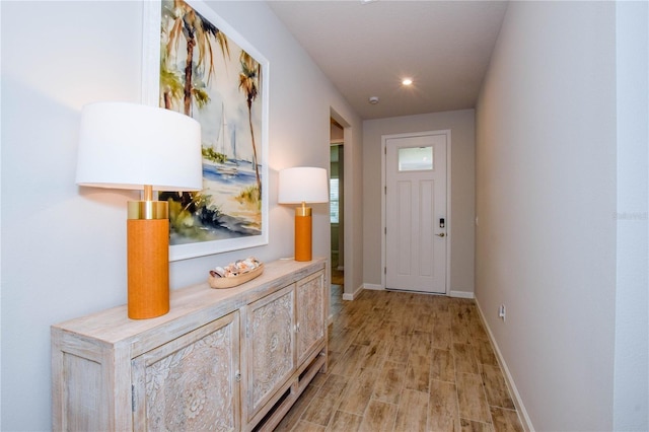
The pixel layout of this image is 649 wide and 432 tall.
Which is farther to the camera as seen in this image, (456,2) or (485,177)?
(485,177)

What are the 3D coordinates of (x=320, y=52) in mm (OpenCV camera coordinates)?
(-32, -1467, 2686)

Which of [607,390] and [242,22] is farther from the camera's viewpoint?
[242,22]

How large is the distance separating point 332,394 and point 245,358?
0.91 m

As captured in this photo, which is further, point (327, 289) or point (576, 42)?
point (327, 289)

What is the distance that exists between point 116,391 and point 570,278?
1513 millimetres

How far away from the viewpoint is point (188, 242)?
142cm

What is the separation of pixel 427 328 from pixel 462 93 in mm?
2716

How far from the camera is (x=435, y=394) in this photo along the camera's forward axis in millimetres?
1955

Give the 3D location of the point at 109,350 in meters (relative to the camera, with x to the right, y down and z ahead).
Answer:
(-0.58, 0.36, 0.81)

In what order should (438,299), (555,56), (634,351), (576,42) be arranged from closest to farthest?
(634,351), (576,42), (555,56), (438,299)

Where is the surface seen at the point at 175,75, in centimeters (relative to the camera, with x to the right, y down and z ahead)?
(-67, -63, 135)

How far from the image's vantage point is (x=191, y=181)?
3.30 ft

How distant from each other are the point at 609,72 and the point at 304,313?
1.72 meters

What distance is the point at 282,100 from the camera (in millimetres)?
2297

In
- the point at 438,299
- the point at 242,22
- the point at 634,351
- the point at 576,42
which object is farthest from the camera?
the point at 438,299

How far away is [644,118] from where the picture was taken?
770 millimetres

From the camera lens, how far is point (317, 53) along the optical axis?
8.89 ft

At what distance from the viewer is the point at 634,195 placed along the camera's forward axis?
783 mm

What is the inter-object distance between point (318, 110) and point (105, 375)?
105 inches

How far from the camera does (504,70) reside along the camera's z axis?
7.21ft

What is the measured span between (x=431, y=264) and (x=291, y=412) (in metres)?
3.15

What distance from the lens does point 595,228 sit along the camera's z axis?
2.98 feet
